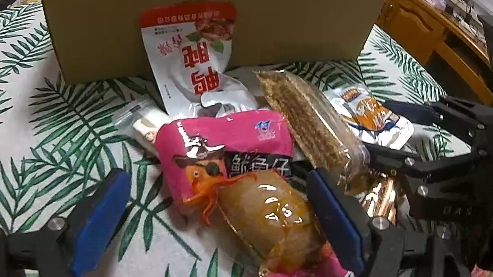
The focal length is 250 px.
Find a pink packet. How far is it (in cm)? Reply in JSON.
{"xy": [247, 141], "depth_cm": 13.4}
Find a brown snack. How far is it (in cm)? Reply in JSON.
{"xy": [324, 137], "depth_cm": 13.5}
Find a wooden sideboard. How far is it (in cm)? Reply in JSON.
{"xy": [428, 33], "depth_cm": 92.8}
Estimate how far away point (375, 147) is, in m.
0.141
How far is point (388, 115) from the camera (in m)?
0.183
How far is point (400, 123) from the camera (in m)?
0.178
